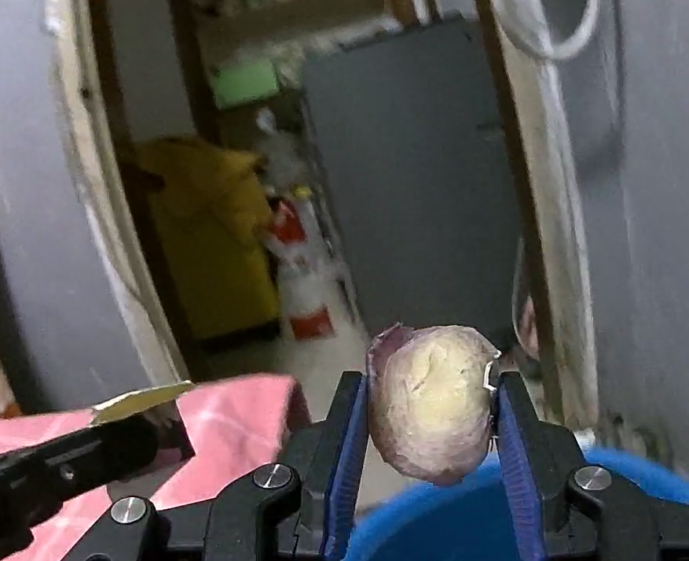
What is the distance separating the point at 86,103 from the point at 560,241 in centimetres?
81.6

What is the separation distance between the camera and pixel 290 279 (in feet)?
5.520

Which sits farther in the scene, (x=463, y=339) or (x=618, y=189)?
(x=618, y=189)

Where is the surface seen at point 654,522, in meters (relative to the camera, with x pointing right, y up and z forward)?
(0.048, -0.040, 0.059)

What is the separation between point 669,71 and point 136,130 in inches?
73.87

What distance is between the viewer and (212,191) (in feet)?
5.261

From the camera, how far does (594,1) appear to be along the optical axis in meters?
0.518

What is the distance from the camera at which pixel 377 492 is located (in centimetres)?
94.1

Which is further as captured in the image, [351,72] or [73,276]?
[351,72]

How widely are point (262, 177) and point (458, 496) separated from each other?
60.73 inches

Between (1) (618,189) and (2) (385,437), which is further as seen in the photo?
(1) (618,189)

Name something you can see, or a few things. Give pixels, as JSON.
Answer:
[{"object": "open doorway", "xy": [284, 89]}]

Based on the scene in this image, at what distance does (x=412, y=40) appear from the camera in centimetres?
97.5

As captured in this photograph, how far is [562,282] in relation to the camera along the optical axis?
0.773 m

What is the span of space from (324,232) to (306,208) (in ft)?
0.344

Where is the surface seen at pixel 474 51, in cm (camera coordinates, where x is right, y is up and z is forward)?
(28.7, 52.9, 99.7)

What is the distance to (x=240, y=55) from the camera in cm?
178.6

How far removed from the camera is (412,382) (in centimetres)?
11.1
